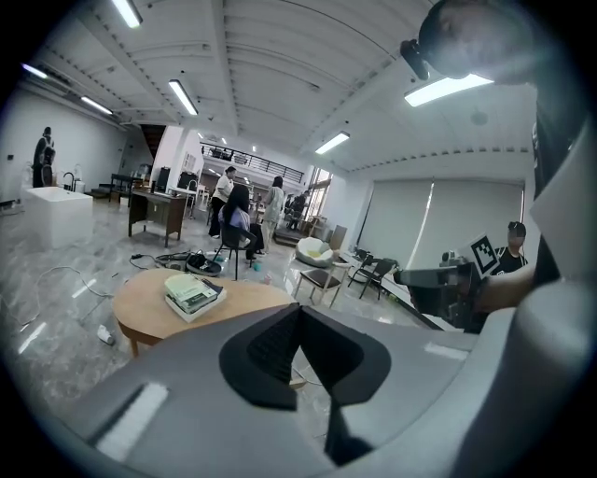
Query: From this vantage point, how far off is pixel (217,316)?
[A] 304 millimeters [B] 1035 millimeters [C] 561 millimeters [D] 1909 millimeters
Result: C
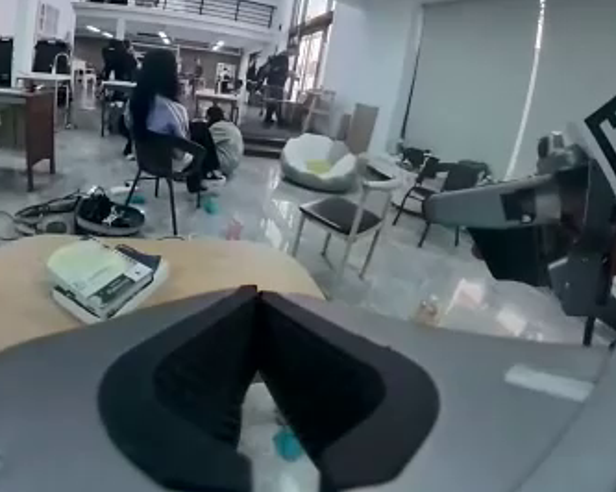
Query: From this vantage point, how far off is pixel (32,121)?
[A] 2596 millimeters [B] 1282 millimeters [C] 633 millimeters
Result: B
